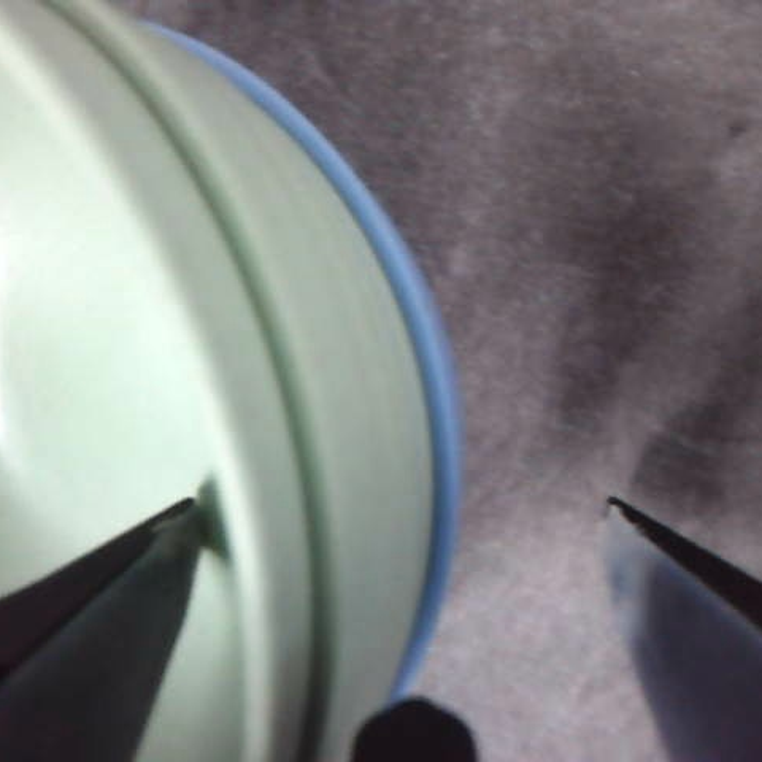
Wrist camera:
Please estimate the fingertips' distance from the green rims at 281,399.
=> Around 6.8 centimeters.
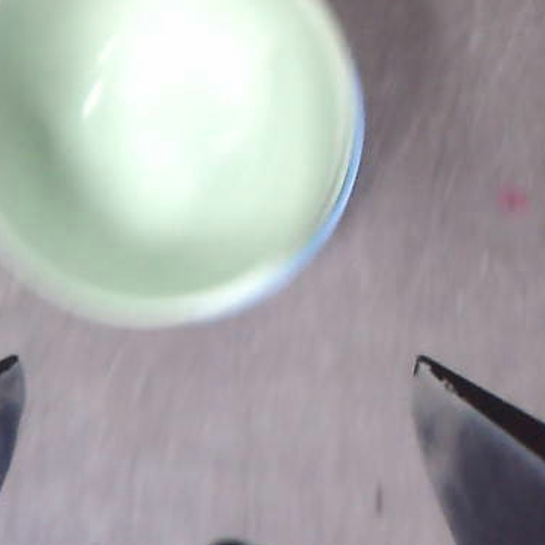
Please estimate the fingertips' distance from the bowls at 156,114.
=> Around 19.2 centimeters.
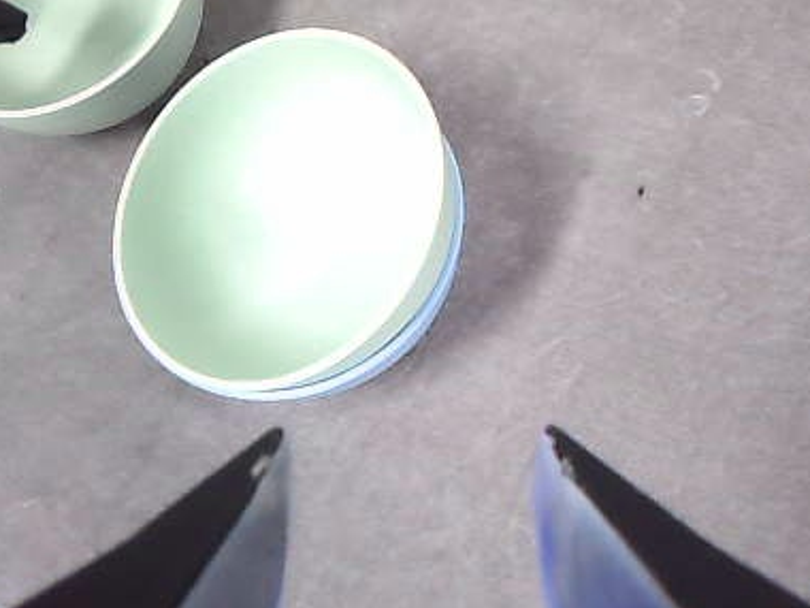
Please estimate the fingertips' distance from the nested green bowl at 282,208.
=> Around 28.6 centimeters.
